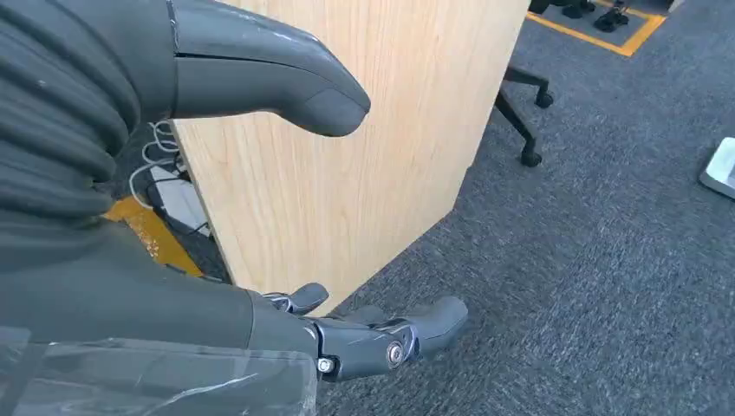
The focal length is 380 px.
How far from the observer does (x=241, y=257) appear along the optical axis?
0.454m

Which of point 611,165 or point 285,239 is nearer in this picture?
point 285,239

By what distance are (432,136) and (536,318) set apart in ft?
1.600

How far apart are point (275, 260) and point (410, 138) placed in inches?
10.82

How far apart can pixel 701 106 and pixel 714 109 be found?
5.0 cm

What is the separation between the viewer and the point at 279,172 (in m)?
0.414

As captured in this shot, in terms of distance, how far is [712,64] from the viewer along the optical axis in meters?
1.781

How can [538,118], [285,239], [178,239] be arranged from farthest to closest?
[538,118], [178,239], [285,239]

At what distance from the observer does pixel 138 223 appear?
881 millimetres

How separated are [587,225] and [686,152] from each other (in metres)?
0.619

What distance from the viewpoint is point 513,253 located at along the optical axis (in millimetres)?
937

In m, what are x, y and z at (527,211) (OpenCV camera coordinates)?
(0.442, 0.003, 1.037)

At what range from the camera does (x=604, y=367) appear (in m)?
0.769

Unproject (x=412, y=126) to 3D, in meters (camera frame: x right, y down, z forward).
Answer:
(0.067, -0.127, 0.570)

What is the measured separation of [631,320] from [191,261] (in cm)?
100.8

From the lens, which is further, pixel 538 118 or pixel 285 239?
pixel 538 118

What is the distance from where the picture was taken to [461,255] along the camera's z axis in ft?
3.002

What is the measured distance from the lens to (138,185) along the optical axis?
93.5 centimetres

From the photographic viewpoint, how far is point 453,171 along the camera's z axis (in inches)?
32.44

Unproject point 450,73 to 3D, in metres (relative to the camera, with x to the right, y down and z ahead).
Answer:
(0.123, -0.205, 0.558)

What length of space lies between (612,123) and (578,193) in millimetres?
475

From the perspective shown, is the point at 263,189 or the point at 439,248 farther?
the point at 439,248

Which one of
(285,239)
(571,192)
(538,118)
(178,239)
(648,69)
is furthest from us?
(648,69)
